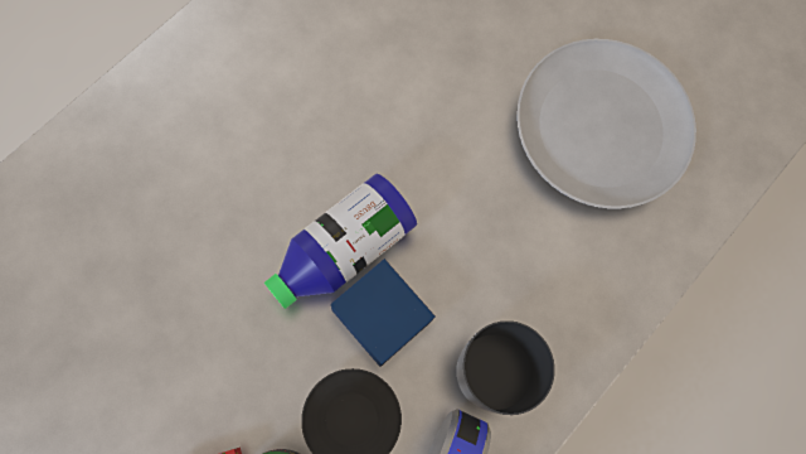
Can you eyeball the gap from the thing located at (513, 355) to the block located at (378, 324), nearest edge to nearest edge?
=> 3.6 centimetres
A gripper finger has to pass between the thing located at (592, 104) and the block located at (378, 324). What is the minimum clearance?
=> 17.1 centimetres
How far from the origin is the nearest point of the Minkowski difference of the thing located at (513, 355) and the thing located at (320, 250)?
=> 10.9 centimetres
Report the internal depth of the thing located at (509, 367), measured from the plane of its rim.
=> 6.2 centimetres
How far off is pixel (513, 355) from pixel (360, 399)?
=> 14.4 centimetres
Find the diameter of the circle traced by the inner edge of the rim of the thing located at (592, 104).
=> 17.5 centimetres
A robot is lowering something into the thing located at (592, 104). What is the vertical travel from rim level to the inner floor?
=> 1.7 centimetres
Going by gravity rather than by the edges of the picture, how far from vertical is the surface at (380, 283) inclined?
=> 90 deg
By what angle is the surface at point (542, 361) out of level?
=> 87 deg
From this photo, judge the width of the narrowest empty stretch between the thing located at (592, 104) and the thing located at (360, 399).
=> 24.3 centimetres
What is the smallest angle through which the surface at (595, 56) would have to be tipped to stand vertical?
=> 64 deg
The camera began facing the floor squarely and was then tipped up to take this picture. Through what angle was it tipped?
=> 15 deg
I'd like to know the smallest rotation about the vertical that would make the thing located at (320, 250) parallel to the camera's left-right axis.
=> 40 deg
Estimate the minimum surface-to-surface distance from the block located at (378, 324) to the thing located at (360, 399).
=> 0.9 centimetres
